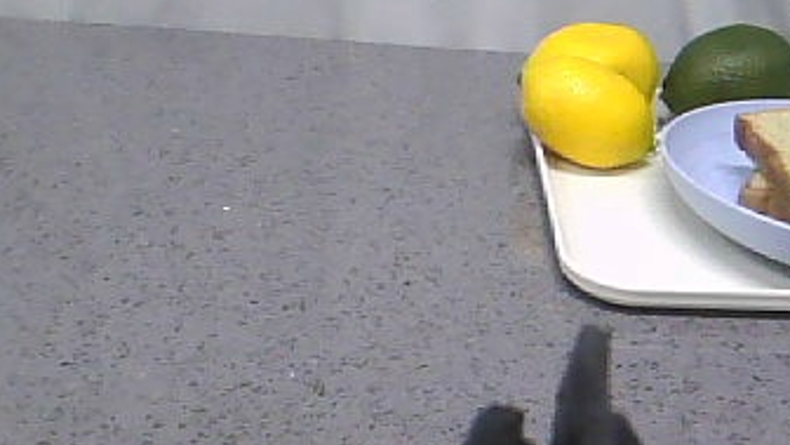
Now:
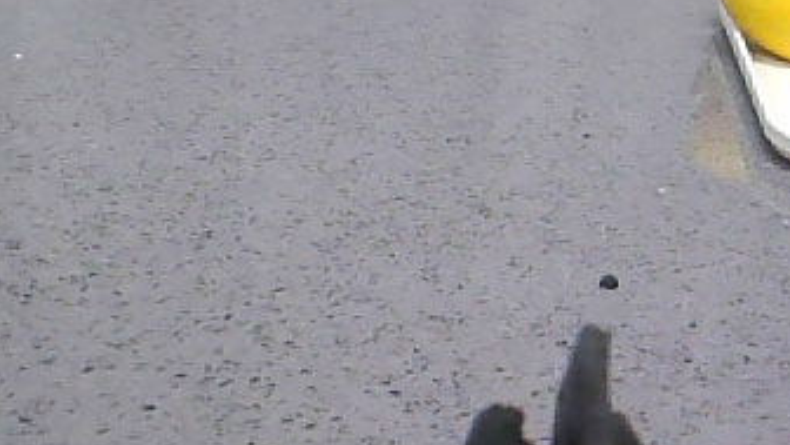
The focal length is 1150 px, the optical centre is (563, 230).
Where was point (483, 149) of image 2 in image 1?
[315, 313]
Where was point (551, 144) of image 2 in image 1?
[376, 298]
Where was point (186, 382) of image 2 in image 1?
out of view
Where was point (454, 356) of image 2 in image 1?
out of view
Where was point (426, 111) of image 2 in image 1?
[263, 273]
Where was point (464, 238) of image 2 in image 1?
[302, 423]
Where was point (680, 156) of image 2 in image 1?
[488, 296]
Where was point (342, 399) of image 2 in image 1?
out of view
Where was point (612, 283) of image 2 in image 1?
out of view
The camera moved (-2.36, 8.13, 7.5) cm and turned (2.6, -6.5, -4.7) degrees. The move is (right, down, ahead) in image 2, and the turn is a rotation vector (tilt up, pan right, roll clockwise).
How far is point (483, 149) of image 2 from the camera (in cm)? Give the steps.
Same point in image 1: (315, 313)
Lens distortion: small
Corrected for the turn = (315, 313) rotated by (-2.6, 6.5, 4.7) degrees = (440, 349)
Shift in y = 349 − 149 = 200 px
Pixels from centre = 349 − 230 = 119 px
Depth = (focal length × move down − pixels from centre × move ahead) ÷ shift = (1150 × 8.13 − 119 × 7.5) ÷ 200 = (9349.5 − 892.5) ÷ 200 = 8457 ÷ 200 = 42.3 cm
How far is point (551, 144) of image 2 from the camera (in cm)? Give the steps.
Same point in image 1: (376, 298)
Lens distortion: small
Corrected for the turn = (376, 298) rotated by (-2.6, 6.5, 4.7) degrees = (501, 339)
Shift in y = 339 − 144 = 195 px
Pixels from centre = 339 − 230 = 109 px
Depth = (focal length × move down − pixels from centre × move ahead) ÷ shift = (1150 × 8.13 − 109 × 7.5) ÷ 195 = (9349.5 − 817.5) ÷ 195 = 8532 ÷ 195 = 43.8 cm
